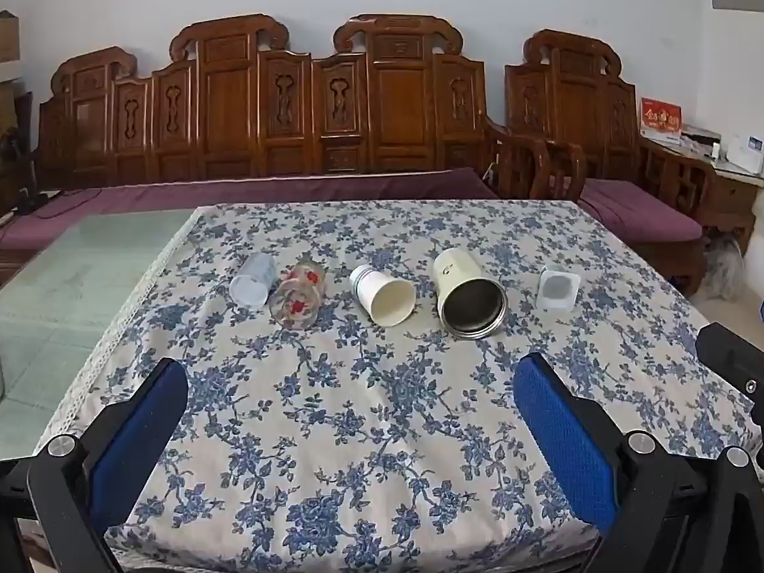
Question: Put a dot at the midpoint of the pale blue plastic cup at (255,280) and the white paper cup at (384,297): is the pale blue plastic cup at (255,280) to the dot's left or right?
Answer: Left.

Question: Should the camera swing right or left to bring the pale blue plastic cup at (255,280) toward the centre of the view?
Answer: Left.

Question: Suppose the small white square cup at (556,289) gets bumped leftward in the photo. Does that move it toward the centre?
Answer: Yes.

